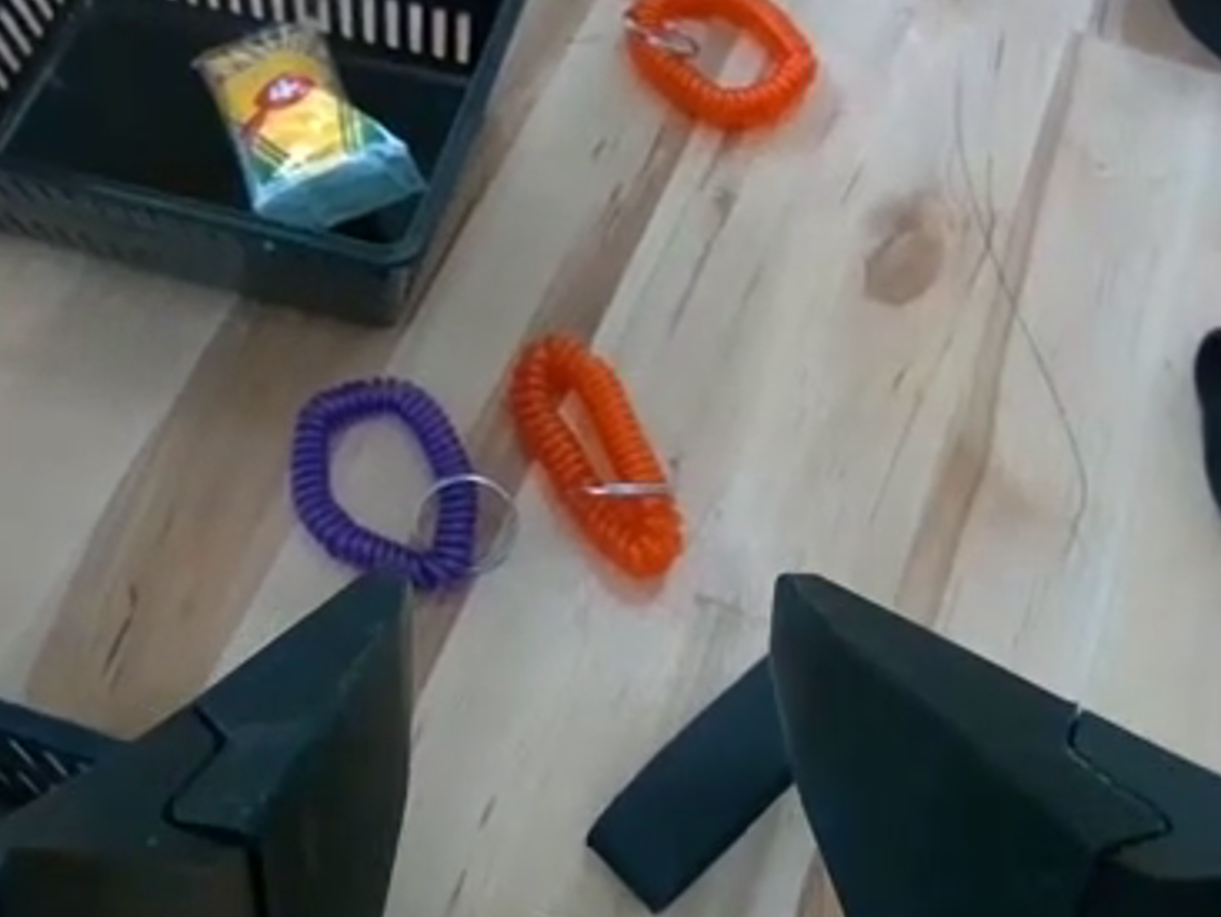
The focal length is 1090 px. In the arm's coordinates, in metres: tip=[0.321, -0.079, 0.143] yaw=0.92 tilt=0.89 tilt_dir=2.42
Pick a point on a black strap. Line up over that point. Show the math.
Black strap: at (688, 788)
Spot straight below the gripper: (486, 859)
Offset right in the picture ≈ 0.040 m
Offset up in the picture ≈ 0.012 m
Picture right, in the arm's axes = (cos(yaw), sin(yaw)) = (cos(0.92), sin(0.92)) = (0.606, 0.796)
Picture up, in the arm's axes = (-sin(yaw), cos(yaw)) = (-0.796, 0.606)
Move = offset right * picture right + offset up * picture up = 0.040 * (0.606, 0.796) + 0.012 * (-0.796, 0.606) = (0.015, 0.039) m
New position = tip + move = (0.321, -0.079) + (0.015, 0.039) = (0.336, -0.040) m
Distance to move = sqrt(0.015^2 + 0.039^2) = 0.042 m
Lined up to begin with (within 0.02 m)? 0.042 >= 0.02, so no
